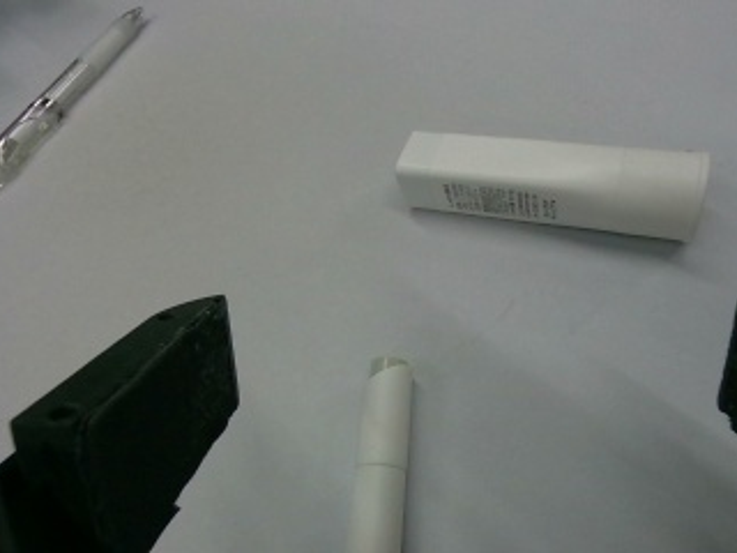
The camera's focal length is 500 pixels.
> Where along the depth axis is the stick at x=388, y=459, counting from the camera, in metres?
It's 0.121 metres away.
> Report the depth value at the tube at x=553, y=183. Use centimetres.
Looks like 14.0 centimetres.
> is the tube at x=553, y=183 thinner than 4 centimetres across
yes
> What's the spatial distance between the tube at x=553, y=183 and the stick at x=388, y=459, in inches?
My estimate is 3.4 inches.
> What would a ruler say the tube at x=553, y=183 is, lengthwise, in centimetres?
Around 8.7 centimetres long.
